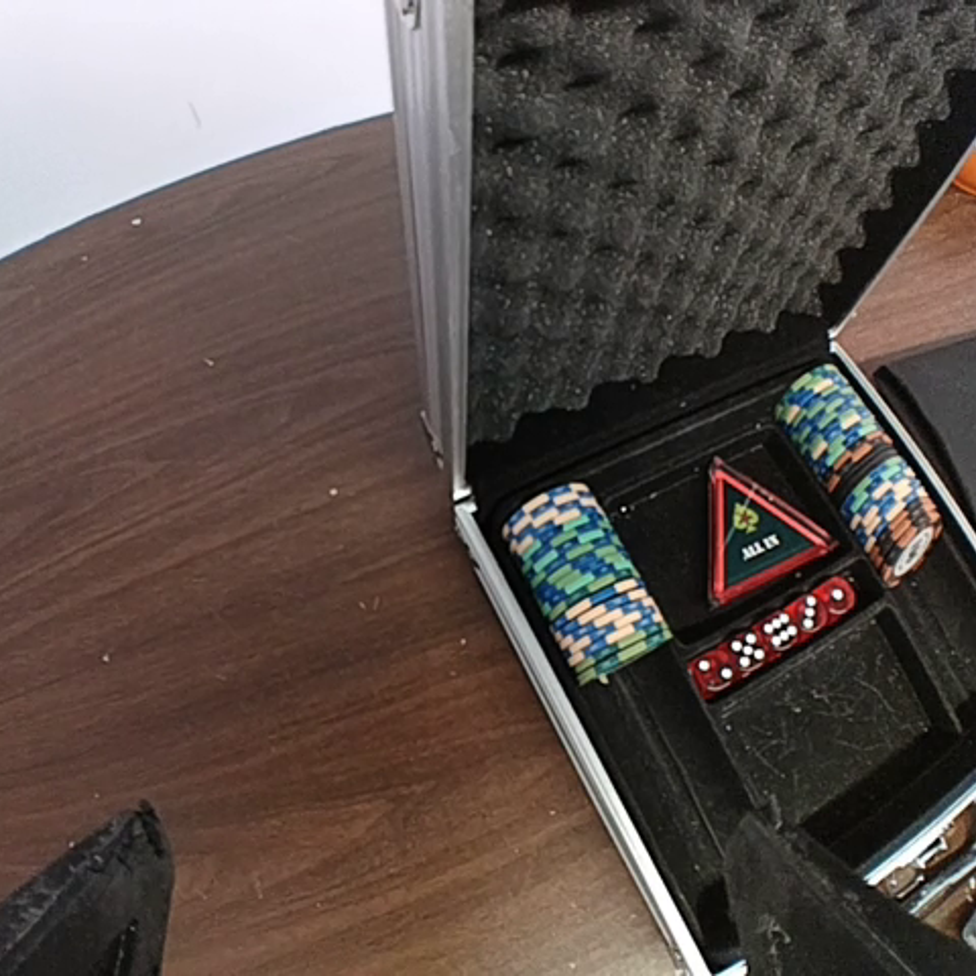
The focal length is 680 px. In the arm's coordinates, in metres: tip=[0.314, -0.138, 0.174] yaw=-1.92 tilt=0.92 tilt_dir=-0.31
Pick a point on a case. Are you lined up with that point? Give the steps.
Case: pixel (659, 192)
Going straight down, the gripper lands at: (477, 847)
Gap right in the image ≈ 0.056 m
Gap up in the image ≈ 0.152 m
Image right, in the arm's axes = (cos(yaw), sin(yaw)) = (cos(-1.92), sin(-1.92)) = (-0.342, -0.940)
Image up, in the arm's axes = (-sin(yaw), cos(yaw)) = (0.940, -0.342)
Move = gap right × image right + gap up × image up = 0.056 × (-0.342, -0.940) + 0.152 × (0.940, -0.342) = (0.124, -0.105) m
Goal = tip + move = (0.314, -0.138) + (0.124, -0.105) = (0.438, -0.243) m
Length of the move = √(0.124² + (-0.105)²) = 0.162 m
Lined up (within 0.02 m)? 0.162 ≥ 0.02, so no
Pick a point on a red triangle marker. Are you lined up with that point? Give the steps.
Red triangle marker: pixel (763, 537)
Going straight down, the gripper lands at: (477, 847)
Gap right in the image ≈ 0.126 m
Gap up in the image ≈ 0.119 m
Image right, in the arm's axes = (cos(yaw), sin(yaw)) = (cos(-1.92), sin(-1.92)) = (-0.342, -0.940)
Image up, in the arm's axes = (-sin(yaw), cos(yaw)) = (0.940, -0.342)
Move = gap right × image right + gap up × image up = 0.126 × (-0.342, -0.940) + 0.119 × (0.940, -0.342) = (0.069, -0.159) m
Goal = tip + move = (0.314, -0.138) + (0.069, -0.159) = (0.383, -0.297) m
Length of the move = √(0.069² + (-0.159)²) = 0.173 m
Lined up (within 0.02 m)? 0.173 ≥ 0.02, so no
